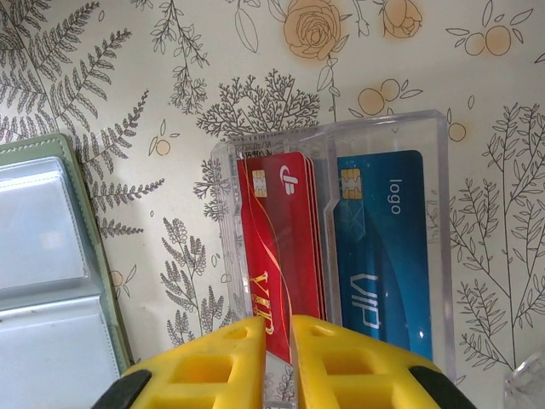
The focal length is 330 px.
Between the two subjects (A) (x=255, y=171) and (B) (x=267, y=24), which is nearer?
(A) (x=255, y=171)

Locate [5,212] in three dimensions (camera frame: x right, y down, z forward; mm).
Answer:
(-134, 4, 163)

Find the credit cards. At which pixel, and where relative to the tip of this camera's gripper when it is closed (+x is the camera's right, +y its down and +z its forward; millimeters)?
(282, 196), offset (1, -38, 28)

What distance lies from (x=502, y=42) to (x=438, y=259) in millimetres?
103

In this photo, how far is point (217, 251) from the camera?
0.17 meters

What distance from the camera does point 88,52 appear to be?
160 millimetres

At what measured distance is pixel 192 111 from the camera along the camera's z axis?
0.16 meters

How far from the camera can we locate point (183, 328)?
175mm

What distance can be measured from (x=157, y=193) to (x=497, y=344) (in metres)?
0.19

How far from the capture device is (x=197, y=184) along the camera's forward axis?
0.540ft

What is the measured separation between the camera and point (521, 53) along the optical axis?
0.483 ft

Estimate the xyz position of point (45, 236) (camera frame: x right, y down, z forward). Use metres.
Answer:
(-0.114, 0.016, 0.163)

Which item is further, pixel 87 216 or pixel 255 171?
pixel 87 216

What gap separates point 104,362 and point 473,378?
0.19 m

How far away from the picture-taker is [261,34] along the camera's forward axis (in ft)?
0.50

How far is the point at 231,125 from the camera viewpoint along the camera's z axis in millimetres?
160

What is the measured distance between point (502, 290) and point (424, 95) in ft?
0.34
